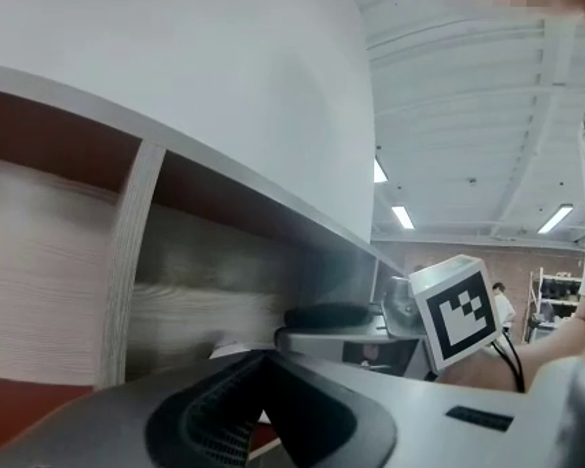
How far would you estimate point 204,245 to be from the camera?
0.755 feet

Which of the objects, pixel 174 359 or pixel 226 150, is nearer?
pixel 174 359

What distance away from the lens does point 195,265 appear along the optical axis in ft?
0.721

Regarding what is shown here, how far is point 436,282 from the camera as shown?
0.472 feet

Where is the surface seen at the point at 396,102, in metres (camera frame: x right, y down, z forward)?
(1.029, -1.258, 1.746)

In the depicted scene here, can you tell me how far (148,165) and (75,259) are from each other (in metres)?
0.154

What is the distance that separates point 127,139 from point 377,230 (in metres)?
5.008

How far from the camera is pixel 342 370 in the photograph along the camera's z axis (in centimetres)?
8.2

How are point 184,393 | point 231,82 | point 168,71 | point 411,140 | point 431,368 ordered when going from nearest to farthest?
point 184,393
point 431,368
point 168,71
point 231,82
point 411,140

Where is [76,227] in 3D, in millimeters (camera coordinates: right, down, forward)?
(-194, -9, 126)

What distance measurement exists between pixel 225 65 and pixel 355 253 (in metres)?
0.347

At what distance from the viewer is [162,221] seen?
0.189 metres

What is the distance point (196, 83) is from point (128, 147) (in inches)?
8.30

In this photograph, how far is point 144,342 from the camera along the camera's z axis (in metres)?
0.167

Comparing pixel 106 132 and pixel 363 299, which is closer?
pixel 106 132

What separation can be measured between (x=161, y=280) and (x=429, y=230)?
5.068 metres

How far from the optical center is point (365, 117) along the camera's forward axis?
0.688 m

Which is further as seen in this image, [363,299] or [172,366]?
[363,299]

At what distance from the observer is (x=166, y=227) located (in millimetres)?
193

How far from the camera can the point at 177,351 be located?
0.196 meters

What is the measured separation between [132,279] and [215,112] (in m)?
0.252

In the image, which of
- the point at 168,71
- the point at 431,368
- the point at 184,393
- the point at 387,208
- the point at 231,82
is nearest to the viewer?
the point at 184,393

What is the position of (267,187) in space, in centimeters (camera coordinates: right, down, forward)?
(-1.5, -3.0, 12.7)
